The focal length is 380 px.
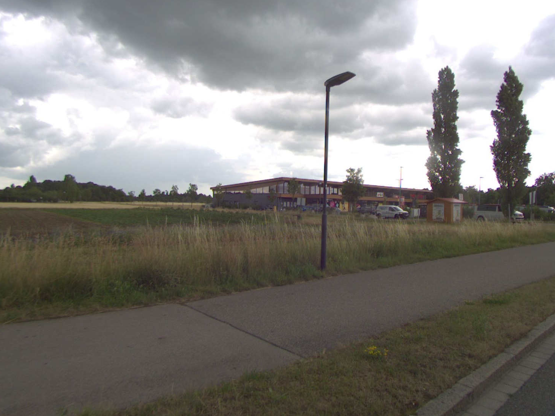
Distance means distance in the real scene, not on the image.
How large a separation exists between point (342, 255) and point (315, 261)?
1.09m

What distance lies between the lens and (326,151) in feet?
26.8

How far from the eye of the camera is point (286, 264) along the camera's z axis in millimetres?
8071

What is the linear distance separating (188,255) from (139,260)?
0.91m

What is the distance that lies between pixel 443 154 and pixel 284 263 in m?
40.7

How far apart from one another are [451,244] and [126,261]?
10704mm

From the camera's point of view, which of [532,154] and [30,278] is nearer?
[30,278]

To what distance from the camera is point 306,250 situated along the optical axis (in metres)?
8.57

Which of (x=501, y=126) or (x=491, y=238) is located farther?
(x=501, y=126)

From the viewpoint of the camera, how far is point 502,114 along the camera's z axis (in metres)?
37.6

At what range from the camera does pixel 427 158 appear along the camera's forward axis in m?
44.4

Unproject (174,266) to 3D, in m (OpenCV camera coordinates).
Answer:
(-1.79, 0.98, 6.60)

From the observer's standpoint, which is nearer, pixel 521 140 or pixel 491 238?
pixel 491 238

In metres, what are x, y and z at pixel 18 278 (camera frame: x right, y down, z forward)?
(-3.68, 0.96, 5.37)

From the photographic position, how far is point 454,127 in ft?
143

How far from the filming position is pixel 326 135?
8.15 m

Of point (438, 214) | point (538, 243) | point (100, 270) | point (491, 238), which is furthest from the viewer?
point (438, 214)

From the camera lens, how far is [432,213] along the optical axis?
3673 cm

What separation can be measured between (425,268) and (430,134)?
39.3m

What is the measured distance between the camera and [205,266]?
7.02 metres

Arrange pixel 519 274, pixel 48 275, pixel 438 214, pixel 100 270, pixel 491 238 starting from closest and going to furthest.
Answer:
pixel 48 275 → pixel 100 270 → pixel 519 274 → pixel 491 238 → pixel 438 214

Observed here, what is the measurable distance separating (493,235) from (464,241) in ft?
6.32

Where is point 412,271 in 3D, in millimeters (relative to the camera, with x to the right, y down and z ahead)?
(3068, 1388, 8472)
